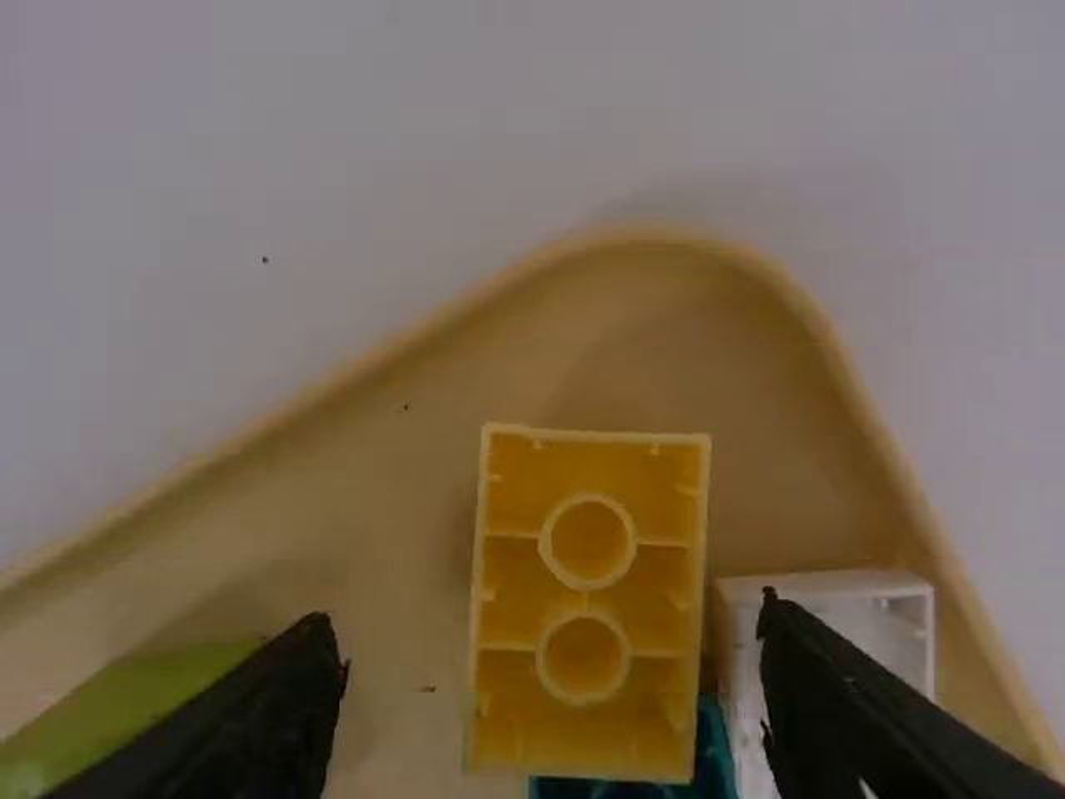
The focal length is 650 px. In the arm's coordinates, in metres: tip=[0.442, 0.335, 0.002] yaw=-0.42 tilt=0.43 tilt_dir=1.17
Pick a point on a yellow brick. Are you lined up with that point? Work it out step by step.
Yellow brick: at (588, 560)
Spot straight below the gripper: (550, 641)
Offset right in the picture ≈ 0.005 m
Offset up in the picture ≈ 0.012 m
Picture right, in the arm's axes = (cos(yaw), sin(yaw)) = (cos(-0.42), sin(-0.42)) = (0.913, -0.408)
Picture up, in the arm's axes = (-sin(yaw), cos(yaw)) = (0.408, 0.913)
Move = offset right · picture right + offset up · picture up = 0.005 · (0.913, -0.408) + 0.012 · (0.408, 0.913) = (0.009, 0.009) m
New position = tip + move = (0.442, 0.335) + (0.009, 0.009) = (0.451, 0.344) m
Length of the move = √(0.009² + 0.009²) = 0.013 m
Lined up (within 0.02 m)? 0.013 < 0.02, so yes
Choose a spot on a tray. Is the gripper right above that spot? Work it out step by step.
Tray: at (832, 375)
Spot straight below the gripper: (550, 641)
Offset right in the picture ≈ 0.049 m
Offset up in the picture ≈ 0.039 m
Picture right, in the arm's axes = (cos(yaw), sin(yaw)) = (cos(-0.42), sin(-0.42)) = (0.913, -0.408)
Picture up, in the arm's axes = (-sin(yaw), cos(yaw)) = (0.408, 0.913)
Move = offset right · picture right + offset up · picture up = 0.049 · (0.913, -0.408) + 0.039 · (0.408, 0.913) = (0.061, 0.016) m
New position = tip + move = (0.442, 0.335) + (0.061, 0.016) = (0.503, 0.351) m
Length of the move = √(0.061² + 0.016²) = 0.063 m
Lined up (within 0.02 m)? 0.063 ≥ 0.02, so no
